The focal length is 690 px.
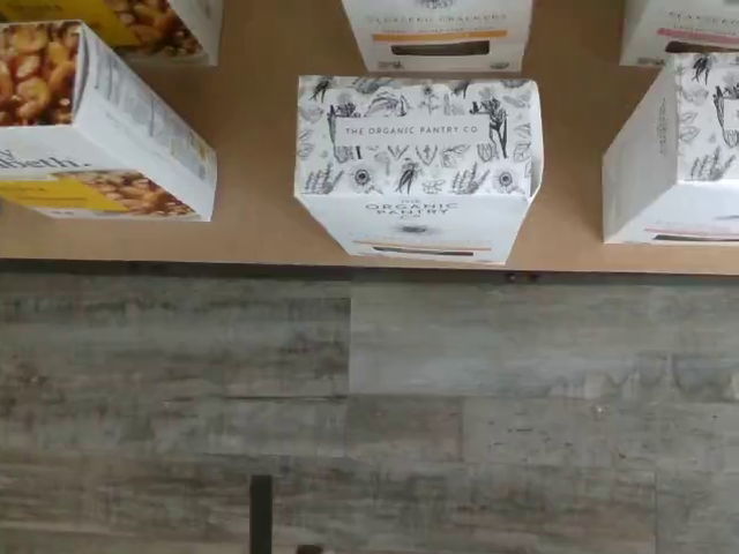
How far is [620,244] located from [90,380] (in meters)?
0.458

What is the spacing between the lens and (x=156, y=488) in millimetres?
598

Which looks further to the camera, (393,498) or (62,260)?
(62,260)

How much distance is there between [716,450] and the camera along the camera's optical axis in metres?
0.548

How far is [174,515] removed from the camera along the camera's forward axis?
0.593 m

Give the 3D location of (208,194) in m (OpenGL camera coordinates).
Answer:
(-0.131, 0.073, -0.533)

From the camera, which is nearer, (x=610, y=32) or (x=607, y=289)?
(x=610, y=32)

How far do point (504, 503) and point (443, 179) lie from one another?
1.057ft

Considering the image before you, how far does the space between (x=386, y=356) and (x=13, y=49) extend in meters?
0.351

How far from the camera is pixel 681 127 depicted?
1.097ft

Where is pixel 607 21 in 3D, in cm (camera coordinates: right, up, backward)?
(17.4, 20.4, -53.3)

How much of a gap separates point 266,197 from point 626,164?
0.872 ft

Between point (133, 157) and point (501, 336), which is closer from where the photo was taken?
point (133, 157)

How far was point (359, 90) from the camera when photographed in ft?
1.152

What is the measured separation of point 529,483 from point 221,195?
0.336 meters

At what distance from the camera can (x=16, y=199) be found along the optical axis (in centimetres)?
49.4

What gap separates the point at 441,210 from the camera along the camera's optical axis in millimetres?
369

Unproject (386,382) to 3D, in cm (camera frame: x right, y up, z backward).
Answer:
(0.6, -7.8, -58.7)

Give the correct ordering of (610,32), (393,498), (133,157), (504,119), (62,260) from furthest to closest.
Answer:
(62,260), (393,498), (610,32), (133,157), (504,119)

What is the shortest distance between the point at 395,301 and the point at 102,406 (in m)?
0.273

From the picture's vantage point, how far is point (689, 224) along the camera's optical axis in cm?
42.1

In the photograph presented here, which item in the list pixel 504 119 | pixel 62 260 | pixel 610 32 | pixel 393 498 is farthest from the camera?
pixel 62 260

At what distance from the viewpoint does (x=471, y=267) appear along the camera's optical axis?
0.526 metres
